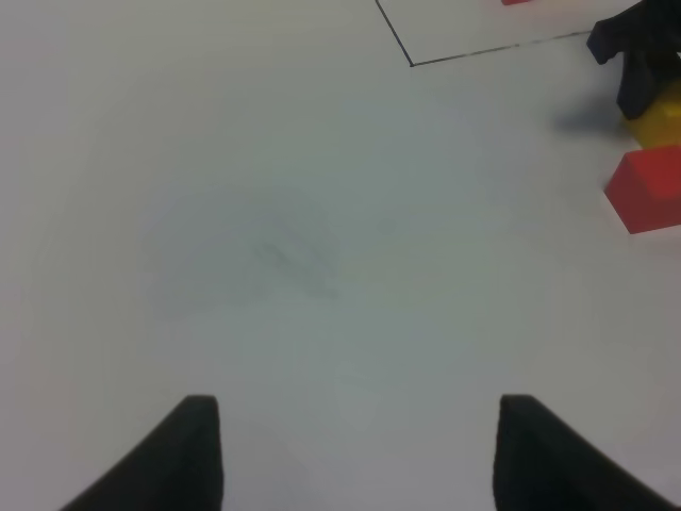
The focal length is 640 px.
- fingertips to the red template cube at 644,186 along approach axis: 11.7 in
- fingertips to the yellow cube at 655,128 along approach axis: 14.1 in
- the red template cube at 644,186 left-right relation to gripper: right
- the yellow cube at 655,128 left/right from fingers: right by 8.6 in
